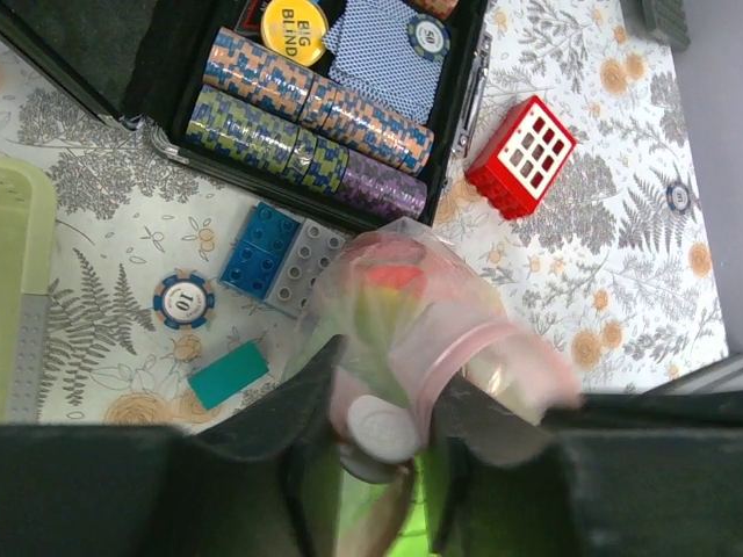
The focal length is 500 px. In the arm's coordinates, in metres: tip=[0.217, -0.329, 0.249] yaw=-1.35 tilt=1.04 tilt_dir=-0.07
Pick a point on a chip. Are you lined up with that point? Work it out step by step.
Chip: at (182, 293)
Going straight down, the gripper lands at: (238, 339)
Error right in the picture ≈ -0.039 m
Error up in the picture ≈ 0.031 m
Picture right, in the arm's axes = (cos(yaw), sin(yaw)) = (cos(-1.35), sin(-1.35)) = (0.219, -0.976)
Picture up, in the arm's axes = (-sin(yaw), cos(yaw)) = (0.976, 0.219)
Move = error right × picture right + error up × picture up = -0.039 × (0.219, -0.976) + 0.031 × (0.976, 0.219) = (0.022, 0.045) m
Target = tip + move = (0.217, -0.329) + (0.022, 0.045) = (0.239, -0.284) m
Distance to move = √(0.022² + 0.045²) = 0.050 m
Lined up (within 0.02 m)? 0.050 ≥ 0.02, so no
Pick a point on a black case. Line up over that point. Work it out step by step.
Black case: at (117, 51)
Going straight down, the gripper lands at: (238, 339)
Error right in the picture ≈ -0.086 m
Error up in the picture ≈ 0.166 m
Picture right, in the arm's axes = (cos(yaw), sin(yaw)) = (cos(-1.35), sin(-1.35)) = (0.219, -0.976)
Picture up, in the arm's axes = (-sin(yaw), cos(yaw)) = (0.976, 0.219)
Move = error right × picture right + error up × picture up = -0.086 × (0.219, -0.976) + 0.166 × (0.976, 0.219) = (0.143, 0.120) m
Target = tip + move = (0.217, -0.329) + (0.143, 0.120) = (0.360, -0.209) m
Distance to move = √(0.143² + 0.120²) = 0.187 m
Lined up before moving (within 0.02 m)? 0.187 ≥ 0.02, so no
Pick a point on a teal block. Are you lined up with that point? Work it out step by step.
Teal block: at (237, 368)
Going straight down, the gripper lands at: (238, 339)
Error right in the picture ≈ -0.001 m
Error up in the picture ≈ -0.020 m
Picture right, in the arm's axes = (cos(yaw), sin(yaw)) = (cos(-1.35), sin(-1.35)) = (0.219, -0.976)
Picture up, in the arm's axes = (-sin(yaw), cos(yaw)) = (0.976, 0.219)
Move = error right × picture right + error up × picture up = -0.001 × (0.219, -0.976) + (-0.020) × (0.976, 0.219) = (-0.020, -0.003) m
Target = tip + move = (0.217, -0.329) + (-0.020, -0.003) = (0.197, -0.332) m
Distance to move = √((-0.020)² + (-0.003)²) = 0.02022 m
Lined up (within 0.02 m)? 0.02022 ≥ 0.02, so no
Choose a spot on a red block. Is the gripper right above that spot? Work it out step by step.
Red block: at (518, 165)
Going straight down, the gripper lands at: (238, 339)
Error right in the picture ≈ 0.227 m
Error up in the picture ≈ 0.153 m
Picture right, in the arm's axes = (cos(yaw), sin(yaw)) = (cos(-1.35), sin(-1.35)) = (0.219, -0.976)
Picture up, in the arm's axes = (-sin(yaw), cos(yaw)) = (0.976, 0.219)
Move = error right × picture right + error up × picture up = 0.227 × (0.219, -0.976) + 0.153 × (0.976, 0.219) = (0.199, -0.188) m
Target = tip + move = (0.217, -0.329) + (0.199, -0.188) = (0.416, -0.517) m
Distance to move = √(0.199² + (-0.188)²) = 0.274 m
Lined up (within 0.02 m)? 0.274 ≥ 0.02, so no
